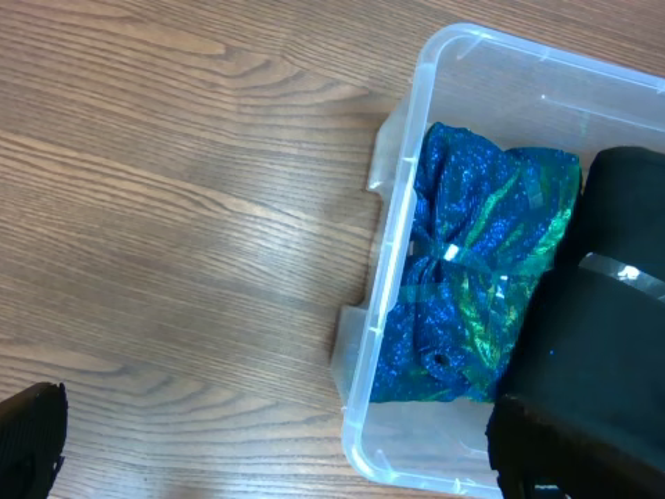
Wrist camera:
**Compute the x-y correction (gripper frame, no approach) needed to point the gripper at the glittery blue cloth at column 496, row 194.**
Right 15.8cm and down 3.6cm

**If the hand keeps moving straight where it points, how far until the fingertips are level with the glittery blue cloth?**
About 24.3cm

